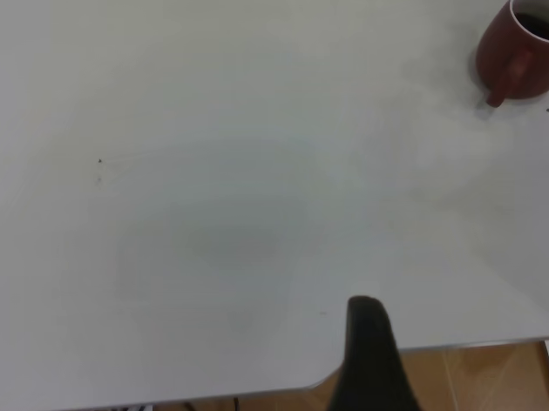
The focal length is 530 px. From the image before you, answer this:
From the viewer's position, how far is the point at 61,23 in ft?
2.032

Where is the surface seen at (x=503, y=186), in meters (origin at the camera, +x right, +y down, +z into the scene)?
(0.230, -0.019, 0.538)

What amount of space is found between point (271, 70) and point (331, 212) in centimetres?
18.4

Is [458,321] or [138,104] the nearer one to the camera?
[458,321]

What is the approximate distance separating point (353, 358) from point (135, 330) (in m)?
0.404

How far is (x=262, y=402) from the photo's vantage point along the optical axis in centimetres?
127.9

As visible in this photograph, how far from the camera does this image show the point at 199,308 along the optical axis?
18.87 inches

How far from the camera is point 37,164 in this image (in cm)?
53.9

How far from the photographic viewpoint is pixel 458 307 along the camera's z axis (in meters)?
0.483

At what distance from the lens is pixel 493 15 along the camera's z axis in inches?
25.12

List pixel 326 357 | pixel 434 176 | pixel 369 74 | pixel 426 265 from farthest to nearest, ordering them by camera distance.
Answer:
pixel 369 74, pixel 434 176, pixel 426 265, pixel 326 357

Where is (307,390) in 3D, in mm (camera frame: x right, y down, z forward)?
(28, 158, 453)

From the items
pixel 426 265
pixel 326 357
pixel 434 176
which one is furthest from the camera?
pixel 434 176

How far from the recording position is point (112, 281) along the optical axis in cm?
48.9

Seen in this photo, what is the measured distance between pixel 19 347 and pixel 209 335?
0.529 ft

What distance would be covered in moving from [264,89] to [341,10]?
145 millimetres

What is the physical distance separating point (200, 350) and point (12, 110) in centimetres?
32.4

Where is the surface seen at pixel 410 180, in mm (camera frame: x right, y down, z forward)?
(138, -25, 539)

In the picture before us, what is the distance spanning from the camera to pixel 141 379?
453 millimetres

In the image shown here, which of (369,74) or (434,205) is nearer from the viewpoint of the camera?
(434,205)

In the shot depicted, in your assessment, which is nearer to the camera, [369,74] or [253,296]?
[253,296]

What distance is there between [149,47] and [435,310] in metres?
0.414

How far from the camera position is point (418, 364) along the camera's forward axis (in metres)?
1.362
